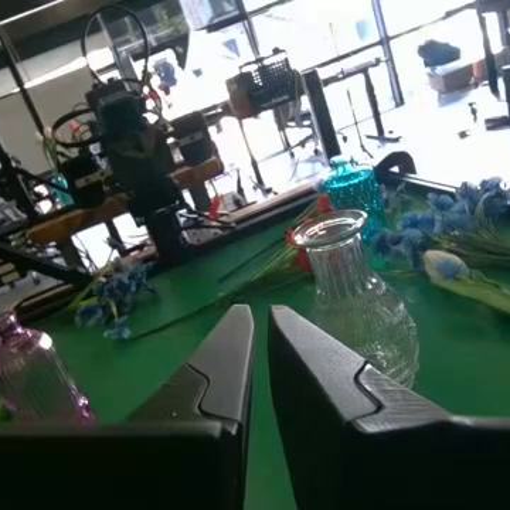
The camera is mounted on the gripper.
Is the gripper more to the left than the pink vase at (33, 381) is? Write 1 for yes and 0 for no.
0

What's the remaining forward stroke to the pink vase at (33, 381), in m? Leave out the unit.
0.239

